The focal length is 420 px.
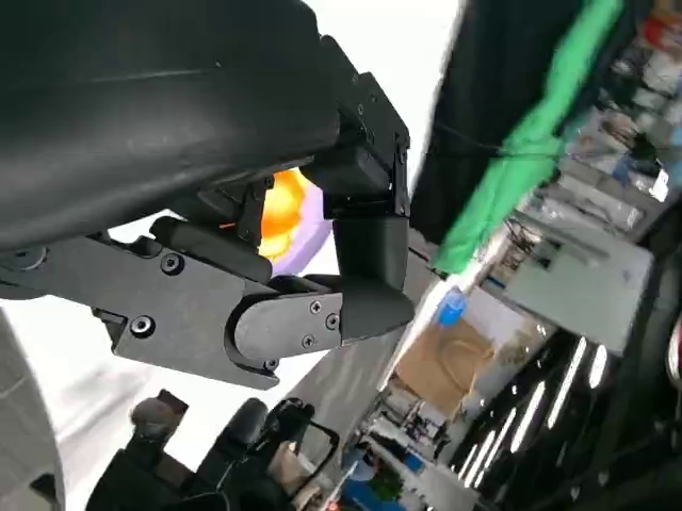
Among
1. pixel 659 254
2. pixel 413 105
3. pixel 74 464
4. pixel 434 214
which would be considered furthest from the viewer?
pixel 659 254

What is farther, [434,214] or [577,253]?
[577,253]

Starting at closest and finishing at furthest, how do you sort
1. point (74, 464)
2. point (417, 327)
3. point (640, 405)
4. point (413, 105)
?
point (74, 464)
point (413, 105)
point (417, 327)
point (640, 405)

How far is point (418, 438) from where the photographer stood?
5.599 meters

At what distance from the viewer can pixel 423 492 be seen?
16.828 ft

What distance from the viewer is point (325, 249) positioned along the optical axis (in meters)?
0.557

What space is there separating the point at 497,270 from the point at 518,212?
227.19 inches

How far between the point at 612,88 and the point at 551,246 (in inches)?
22.32

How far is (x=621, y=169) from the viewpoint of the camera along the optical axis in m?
5.246

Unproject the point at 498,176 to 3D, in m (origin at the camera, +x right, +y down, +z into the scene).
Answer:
(0.303, -0.163, 0.838)

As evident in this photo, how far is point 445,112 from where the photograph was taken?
788 mm

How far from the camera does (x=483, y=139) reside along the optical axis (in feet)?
2.665

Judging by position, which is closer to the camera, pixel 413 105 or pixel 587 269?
pixel 413 105

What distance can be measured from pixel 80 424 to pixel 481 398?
6.266 metres

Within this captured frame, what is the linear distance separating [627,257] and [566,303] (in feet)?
1.036

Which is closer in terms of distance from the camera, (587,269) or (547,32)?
(547,32)

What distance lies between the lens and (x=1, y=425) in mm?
1163

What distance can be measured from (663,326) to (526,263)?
3.526 meters

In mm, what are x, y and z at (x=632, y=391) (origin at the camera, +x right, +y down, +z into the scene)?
(2581, 1218, 3748)

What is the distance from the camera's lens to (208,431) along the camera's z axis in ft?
1.868

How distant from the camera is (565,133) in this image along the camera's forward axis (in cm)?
106.7

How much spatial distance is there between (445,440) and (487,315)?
1856mm

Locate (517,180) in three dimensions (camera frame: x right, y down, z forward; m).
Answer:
(0.409, -0.185, 1.004)
